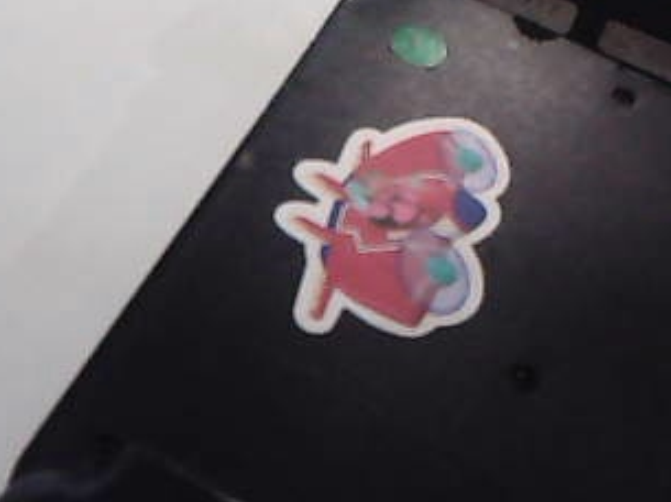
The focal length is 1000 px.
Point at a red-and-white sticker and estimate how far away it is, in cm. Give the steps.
Position in the image: (397, 219)
Opposite edges: (282, 227), (493, 227)
Size in pixels = 493 - 282 = 211 px
Actual size ~ 3.5 cm
Distance from the camera = focal length * actual size / size in pixels = 1000 * 3.5 / 211 = 16.6 cm
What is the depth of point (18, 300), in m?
0.169
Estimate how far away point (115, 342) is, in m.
0.137
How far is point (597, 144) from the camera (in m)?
0.176
